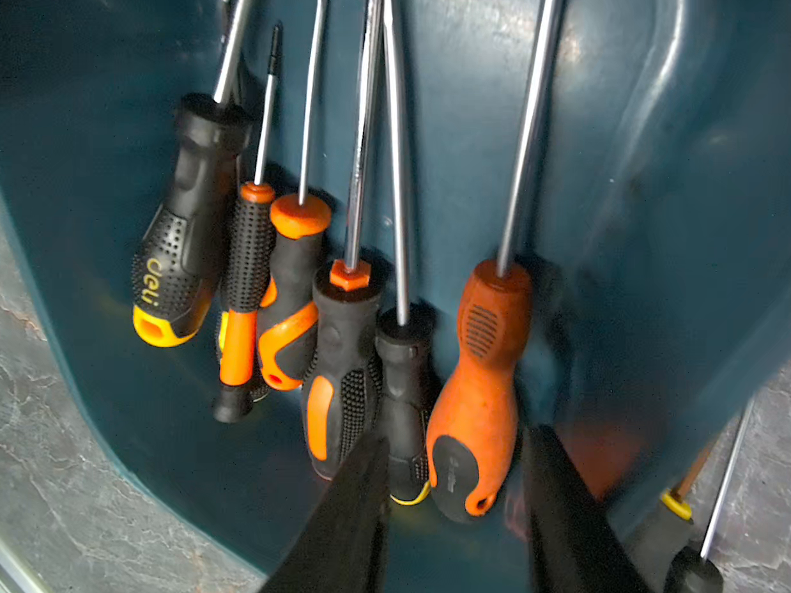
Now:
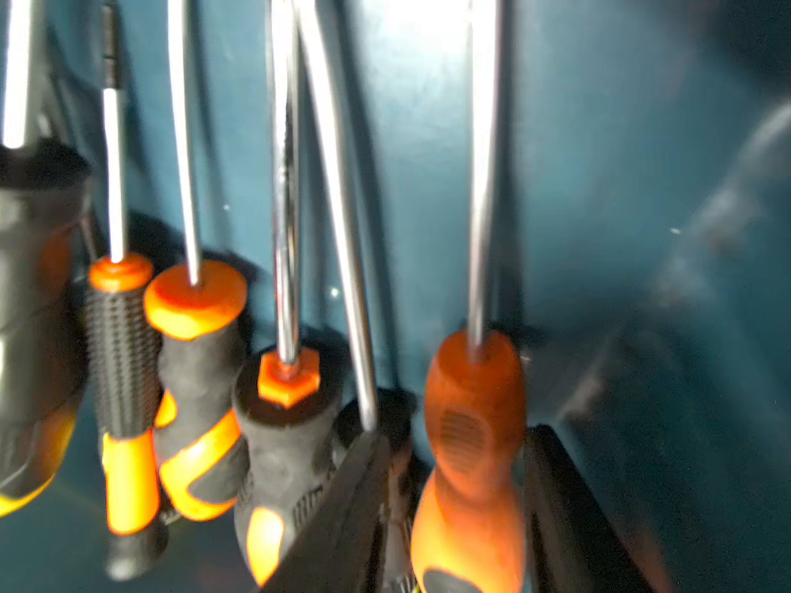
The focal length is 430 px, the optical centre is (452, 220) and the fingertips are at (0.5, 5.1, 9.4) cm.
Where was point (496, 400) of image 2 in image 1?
[510, 300]
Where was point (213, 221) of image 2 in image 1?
[315, 166]
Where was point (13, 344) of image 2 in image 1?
[198, 223]
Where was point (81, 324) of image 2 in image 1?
[229, 224]
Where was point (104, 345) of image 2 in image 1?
[241, 238]
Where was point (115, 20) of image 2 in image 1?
[279, 34]
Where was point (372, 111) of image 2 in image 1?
[418, 93]
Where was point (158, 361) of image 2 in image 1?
[270, 256]
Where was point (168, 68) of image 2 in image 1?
[308, 64]
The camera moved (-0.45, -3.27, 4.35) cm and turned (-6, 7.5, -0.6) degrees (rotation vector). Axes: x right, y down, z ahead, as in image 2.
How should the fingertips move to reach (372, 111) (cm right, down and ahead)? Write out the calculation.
Match in image 1: (418, 93)
Lens distortion: small, but non-square pixels can throw off triangulation
Estimated depth ≈ 8.0 cm
Right of the camera = (x - centre x) * depth / focal length = (372 - 452) * 8.0 / 430 = -1.5 cm
Down from the camera = (y - centre y) * depth / focal length = (111 - 220) * 8.0 / 430 = -2.0 cm
From the fingertips = (right, down, depth) - fingertips = (-1.5, -2.0, 8.0) - (0.5, 5.1, 9.4) = (-2.0, -7.1, -1.4) cm
Is that point where the fingertips would close? no
